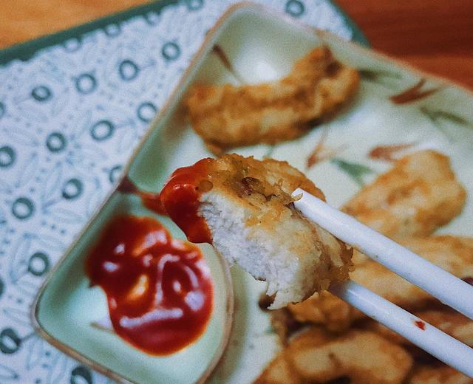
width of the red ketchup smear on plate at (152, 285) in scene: 35 millimetres.
